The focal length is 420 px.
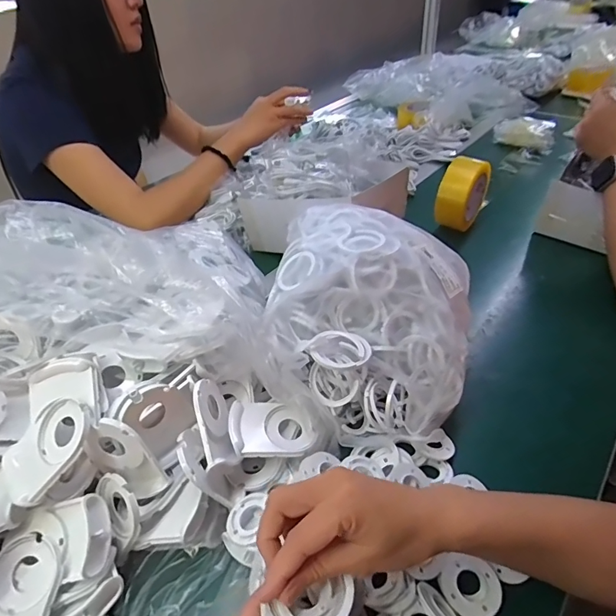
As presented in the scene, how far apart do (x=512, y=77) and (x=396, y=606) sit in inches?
50.99

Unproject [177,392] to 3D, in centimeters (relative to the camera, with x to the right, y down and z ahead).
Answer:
(-11.3, 7.4, 37.0)

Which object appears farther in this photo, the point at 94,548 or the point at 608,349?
the point at 608,349

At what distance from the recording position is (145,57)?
2.681ft

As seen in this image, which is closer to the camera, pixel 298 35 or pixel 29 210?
pixel 29 210

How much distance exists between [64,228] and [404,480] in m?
0.45

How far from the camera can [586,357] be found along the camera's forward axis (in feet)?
1.66

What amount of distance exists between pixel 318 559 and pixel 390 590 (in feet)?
0.28

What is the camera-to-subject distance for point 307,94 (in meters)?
0.81

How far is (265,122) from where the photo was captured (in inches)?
29.96

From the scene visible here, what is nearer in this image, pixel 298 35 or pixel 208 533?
pixel 208 533

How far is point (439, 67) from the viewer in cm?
111.6

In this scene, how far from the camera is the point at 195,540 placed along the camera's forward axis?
358mm

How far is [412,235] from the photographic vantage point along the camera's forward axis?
0.51m

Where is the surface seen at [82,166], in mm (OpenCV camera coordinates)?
(-383, -240, 734)

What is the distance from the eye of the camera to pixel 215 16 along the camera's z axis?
6.994 feet

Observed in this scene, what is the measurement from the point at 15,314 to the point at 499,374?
538 millimetres

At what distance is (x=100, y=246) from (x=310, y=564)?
0.40 m

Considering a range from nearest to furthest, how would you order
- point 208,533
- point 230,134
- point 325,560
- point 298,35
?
1. point 325,560
2. point 208,533
3. point 230,134
4. point 298,35

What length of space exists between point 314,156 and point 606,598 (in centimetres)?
61.0

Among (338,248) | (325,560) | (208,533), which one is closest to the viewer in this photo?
(325,560)

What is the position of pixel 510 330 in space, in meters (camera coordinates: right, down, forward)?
(0.262, 0.030, 0.538)

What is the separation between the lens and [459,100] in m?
0.98
